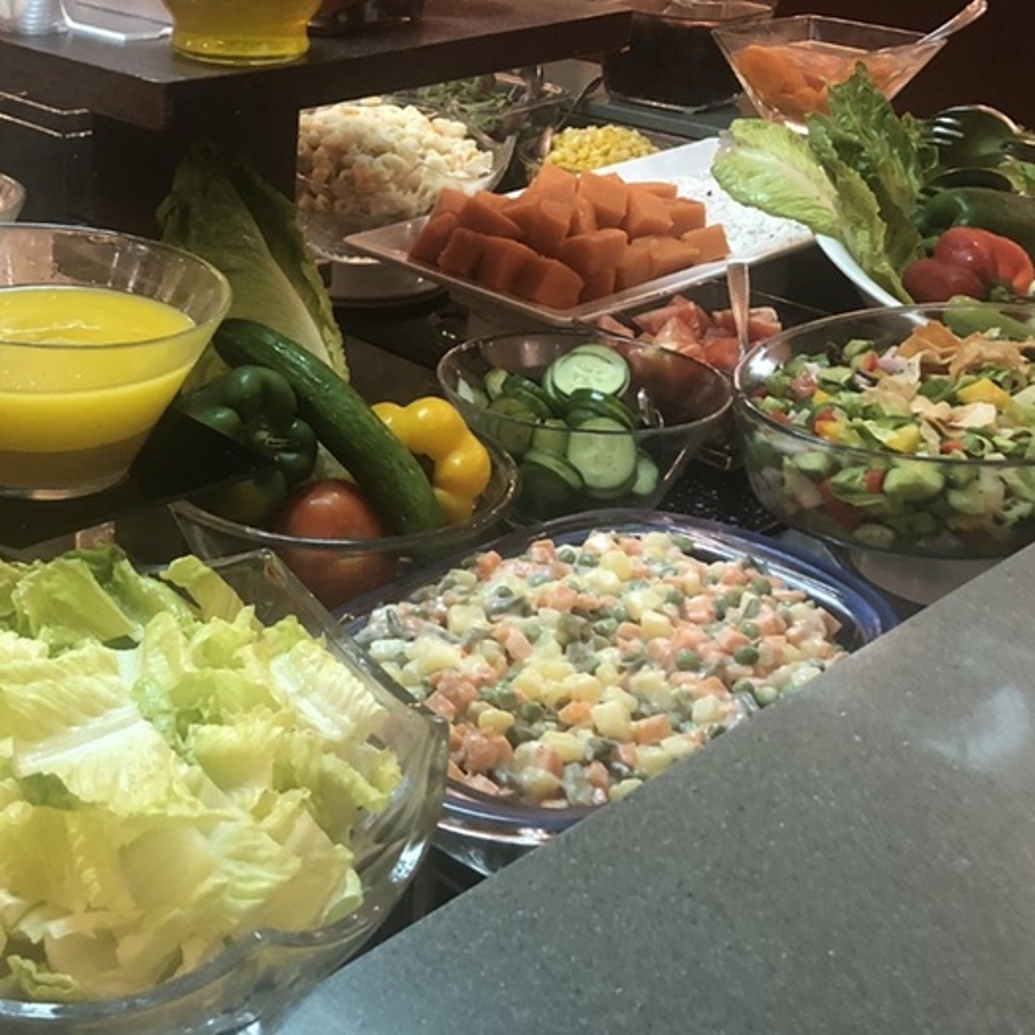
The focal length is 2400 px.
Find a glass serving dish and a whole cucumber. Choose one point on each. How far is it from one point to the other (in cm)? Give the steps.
Glass serving dish: at (708, 542), depth ≈ 119.1 cm
Whole cucumber: at (340, 425), depth ≈ 118.6 cm
Difference across the image ≈ 19.1 cm
Depth difference = 119.1 - 118.6 = 0.5 cm
Distance = √(difference across the image² + depth difference²) = √(19.1² + 0.5²) = 19.1 cm
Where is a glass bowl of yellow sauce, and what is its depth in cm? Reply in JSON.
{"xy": [38, 346], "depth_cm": 105.9}
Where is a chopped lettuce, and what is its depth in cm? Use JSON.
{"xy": [68, 773], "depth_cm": 87.4}
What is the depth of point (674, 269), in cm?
145.9
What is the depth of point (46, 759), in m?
0.885
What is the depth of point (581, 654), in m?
1.089
